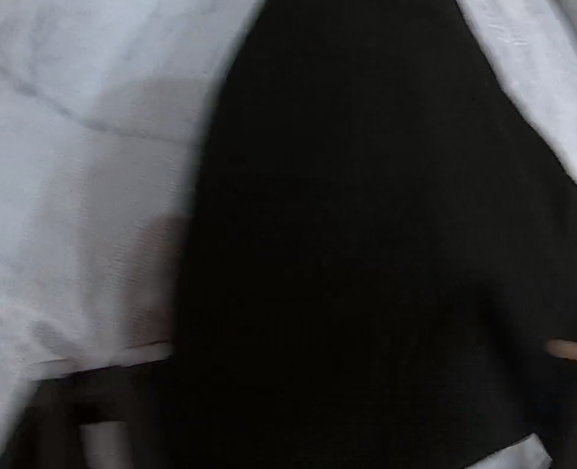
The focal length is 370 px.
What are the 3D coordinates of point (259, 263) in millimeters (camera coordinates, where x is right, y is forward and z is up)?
(-9, 112, -9)

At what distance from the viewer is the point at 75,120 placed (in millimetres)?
96

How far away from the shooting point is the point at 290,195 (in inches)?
4.49

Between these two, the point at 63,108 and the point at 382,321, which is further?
the point at 382,321

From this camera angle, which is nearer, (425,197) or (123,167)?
(123,167)

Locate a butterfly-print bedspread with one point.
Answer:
[32,42]

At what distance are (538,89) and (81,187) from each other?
1.510 ft

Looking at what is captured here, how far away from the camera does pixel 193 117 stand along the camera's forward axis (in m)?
0.119

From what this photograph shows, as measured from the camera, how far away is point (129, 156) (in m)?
0.106

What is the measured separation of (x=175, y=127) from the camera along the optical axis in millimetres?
115

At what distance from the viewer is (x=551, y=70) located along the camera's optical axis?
412 mm

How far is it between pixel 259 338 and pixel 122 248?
48mm

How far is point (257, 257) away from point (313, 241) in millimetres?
18

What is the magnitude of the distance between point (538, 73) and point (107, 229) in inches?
19.23

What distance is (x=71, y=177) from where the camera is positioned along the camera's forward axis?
0.311 ft

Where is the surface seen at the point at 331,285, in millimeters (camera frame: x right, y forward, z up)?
(13, 115, -16)

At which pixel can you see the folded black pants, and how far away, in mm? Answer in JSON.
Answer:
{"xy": [379, 209], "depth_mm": 120}

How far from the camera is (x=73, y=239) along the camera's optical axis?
0.094 m

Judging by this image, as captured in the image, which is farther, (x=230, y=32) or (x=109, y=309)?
(x=230, y=32)
